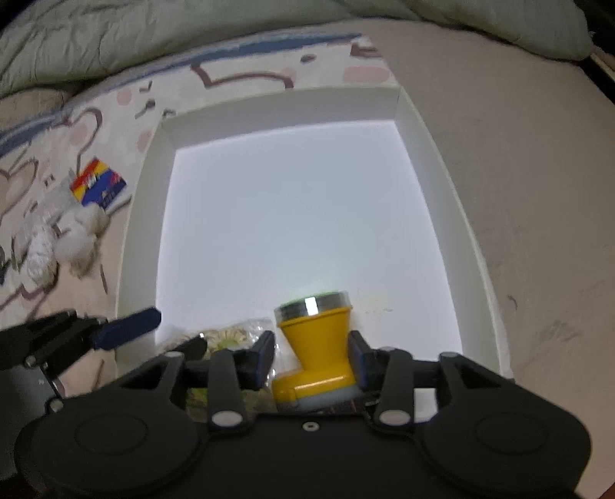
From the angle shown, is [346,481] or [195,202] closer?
[346,481]

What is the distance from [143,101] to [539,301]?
0.58 m

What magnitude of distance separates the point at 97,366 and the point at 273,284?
20.1 cm

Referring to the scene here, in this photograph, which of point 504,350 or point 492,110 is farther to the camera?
point 492,110

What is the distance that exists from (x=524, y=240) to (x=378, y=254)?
7.10 inches

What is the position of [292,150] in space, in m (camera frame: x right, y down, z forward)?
(-0.022, -0.121, 0.284)

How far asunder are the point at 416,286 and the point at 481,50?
605mm

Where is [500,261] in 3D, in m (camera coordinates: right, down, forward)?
(0.191, -0.003, 0.245)

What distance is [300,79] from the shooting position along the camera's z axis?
335 millimetres

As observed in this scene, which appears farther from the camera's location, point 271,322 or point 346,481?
point 271,322

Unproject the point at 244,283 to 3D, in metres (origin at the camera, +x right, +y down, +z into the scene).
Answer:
(-0.057, 0.016, 0.233)

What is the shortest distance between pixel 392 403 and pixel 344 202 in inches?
8.55

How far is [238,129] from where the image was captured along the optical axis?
288 millimetres

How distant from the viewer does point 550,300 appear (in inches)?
8.81

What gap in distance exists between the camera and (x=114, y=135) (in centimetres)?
31.5

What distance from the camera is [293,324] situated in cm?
16.4

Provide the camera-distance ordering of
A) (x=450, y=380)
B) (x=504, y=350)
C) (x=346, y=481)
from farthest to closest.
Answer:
(x=504, y=350), (x=450, y=380), (x=346, y=481)

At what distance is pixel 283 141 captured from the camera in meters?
0.29

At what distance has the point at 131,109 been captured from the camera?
12.76 inches

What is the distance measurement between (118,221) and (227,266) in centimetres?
15.8

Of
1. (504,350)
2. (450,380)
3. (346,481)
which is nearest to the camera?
(346,481)

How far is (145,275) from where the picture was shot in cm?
22.2

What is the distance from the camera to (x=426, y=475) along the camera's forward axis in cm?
3.8
